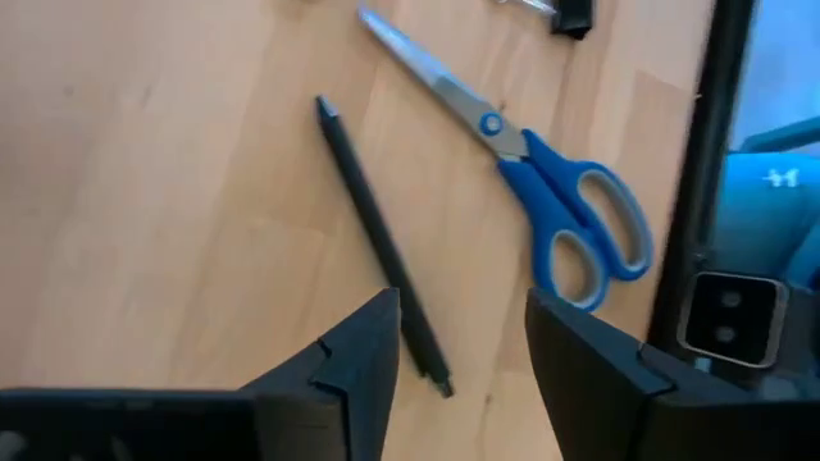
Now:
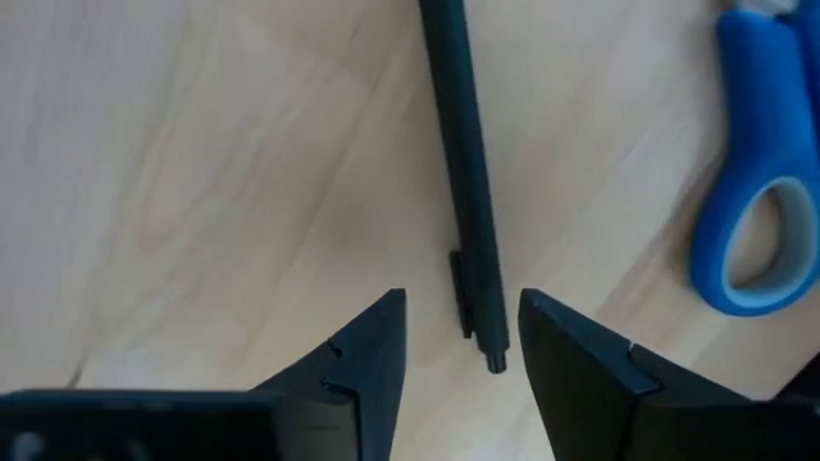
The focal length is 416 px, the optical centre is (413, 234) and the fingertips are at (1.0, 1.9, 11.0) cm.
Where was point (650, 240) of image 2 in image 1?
[512, 287]
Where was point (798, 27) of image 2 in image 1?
[533, 163]
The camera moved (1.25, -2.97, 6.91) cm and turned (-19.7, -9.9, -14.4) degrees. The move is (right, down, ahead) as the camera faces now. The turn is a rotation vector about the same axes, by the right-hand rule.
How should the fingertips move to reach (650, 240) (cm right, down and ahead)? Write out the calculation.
In image 1: (512, 287)
Lens distortion: small
Without the rotation = (512, 287) rotated by (19.7, 9.9, 14.4) degrees = (594, 177)
Shift in y = 177 − 240 = -63 px
Pixels from centre = 177 − 234 = -57 px
Depth = (focal length × move down − pixels from centre × move ahead) / shift = (416 × (-2.97) − (-57) × 6.91) / (-63) = (-1235.52 − (-393.87)) / (-63) = -841.65 / (-63) = 13.4 cm
Right of the camera = (x − centre x) × depth / focal length = (650 − 413) × 13.4 / 416 = 7.6 cm
Down from the camera = (y − centre y) × depth / focal length = (240 − 234) × 13.4 / 416 = 0.2 cm
Offset = (right, down, depth) − fingertips = (7.6, 0.2, 13.4) − (1.0, 1.9, 11.0) = (6.6, -1.7, 2.4) cm
Would the fingertips close on that exact spot? no
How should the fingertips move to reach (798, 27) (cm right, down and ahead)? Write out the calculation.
In image 1: (533, 163)
Lens distortion: small
Without the rotation = (533, 163) rotated by (19.7, 9.9, 14.4) degrees = (674, 40)
Shift in x = 674 − 798 = -124 px
Pixels from centre = 674 − 413 = 261 px
Depth = (focal length × move right − pixels from centre × move ahead) / shift = (416 × 1.25 − 261 × 6.91) / (-124) = (520 − 1803.51) / (-124) = -1283.51 / (-124) = 10.4 cm
Right of the camera = (x − centre x) × depth / focal length = (798 − 413) × 10.4 / 416 = 9.6 cm
Down from the camera = (y − centre y) × depth / focal length = (27 − 234) × 10.4 / 416 = -5.2 cm
Offset = (right, down, depth) − fingertips = (9.6, -5.2, 10.4) − (1.0, 1.9, 11.0) = (8.6, -7.1, -0.6) cm
Would the fingertips close on that exact spot? no
